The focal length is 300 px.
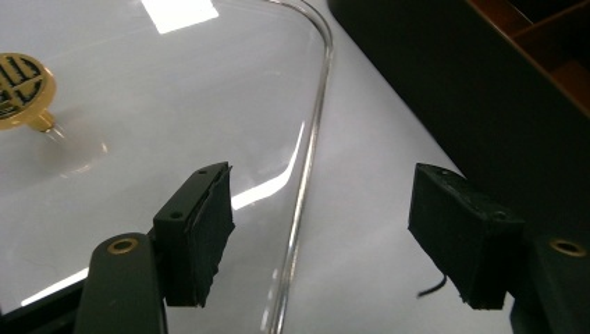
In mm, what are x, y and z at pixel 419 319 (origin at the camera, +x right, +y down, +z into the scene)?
(54, 66, 128)

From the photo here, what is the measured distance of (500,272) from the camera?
0.066 m

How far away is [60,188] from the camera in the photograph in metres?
0.135

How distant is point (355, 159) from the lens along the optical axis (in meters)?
0.157

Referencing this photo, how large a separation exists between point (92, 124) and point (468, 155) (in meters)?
0.187

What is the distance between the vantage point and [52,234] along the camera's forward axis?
4.99 inches

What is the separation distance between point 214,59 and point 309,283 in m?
0.132

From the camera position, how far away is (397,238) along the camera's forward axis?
0.142 metres

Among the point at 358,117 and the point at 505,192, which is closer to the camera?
the point at 505,192

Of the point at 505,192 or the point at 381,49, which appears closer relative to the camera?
the point at 505,192

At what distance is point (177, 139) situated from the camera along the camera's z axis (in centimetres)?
15.1

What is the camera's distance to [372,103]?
0.173m

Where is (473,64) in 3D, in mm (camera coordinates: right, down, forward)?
(76, -43, 126)

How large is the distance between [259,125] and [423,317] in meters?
0.118

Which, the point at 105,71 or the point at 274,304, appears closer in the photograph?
the point at 274,304

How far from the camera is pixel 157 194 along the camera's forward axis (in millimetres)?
139

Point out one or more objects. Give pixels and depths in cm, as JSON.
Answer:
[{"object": "gold knob", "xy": [21, 86], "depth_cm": 11.4}]

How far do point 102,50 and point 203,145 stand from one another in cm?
8.5
